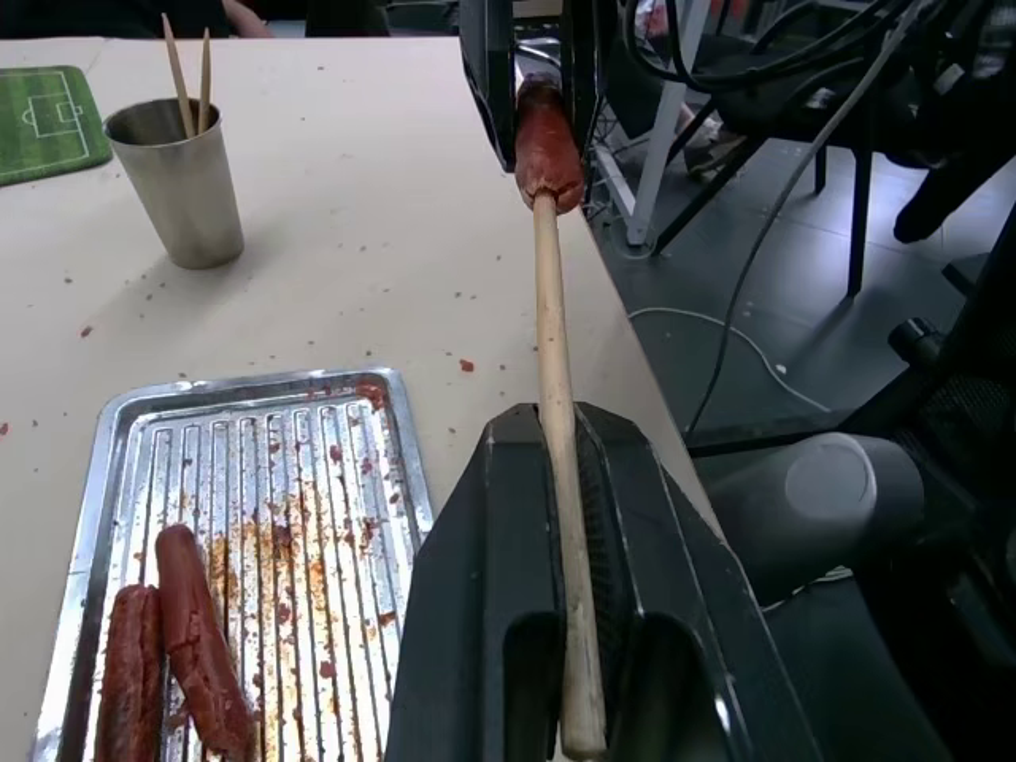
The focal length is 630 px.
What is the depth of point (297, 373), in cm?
31.1
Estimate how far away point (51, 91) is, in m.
0.546
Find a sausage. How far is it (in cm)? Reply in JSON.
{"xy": [196, 643], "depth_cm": 21.4}
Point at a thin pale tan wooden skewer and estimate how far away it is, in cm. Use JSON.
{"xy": [202, 123], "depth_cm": 35.6}
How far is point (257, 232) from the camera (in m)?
0.414
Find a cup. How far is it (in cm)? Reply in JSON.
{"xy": [181, 178], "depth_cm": 34.4}
